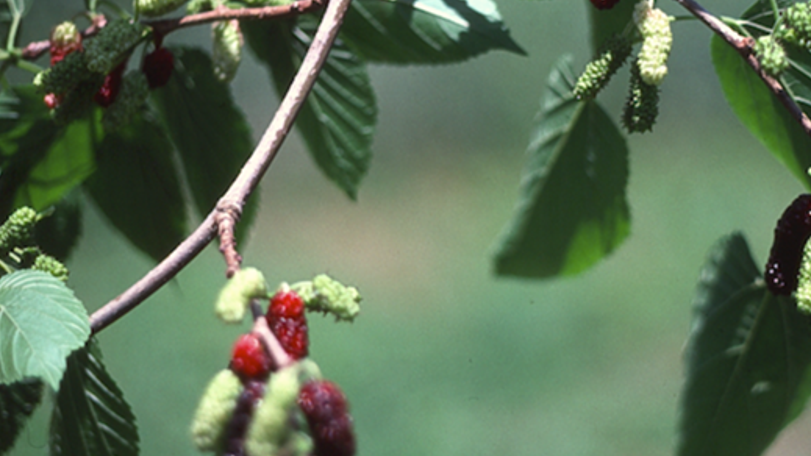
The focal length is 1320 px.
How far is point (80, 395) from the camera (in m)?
0.322
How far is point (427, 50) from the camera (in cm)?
37.7
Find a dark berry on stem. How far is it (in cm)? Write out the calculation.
Position in the image: (791, 242)
Opposite edges: (774, 294), (808, 194)
Apparent size = sqrt((808 - 774)^2 + (294 - 194)^2) = 106 px
Actual size ≈ 2.5 cm
Depth = focal length * actual size / apparent size = 1320 * 2.5 / 106 = 31.1 cm
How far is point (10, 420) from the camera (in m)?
0.344
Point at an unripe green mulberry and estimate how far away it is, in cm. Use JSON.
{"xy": [274, 414], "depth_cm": 22.5}
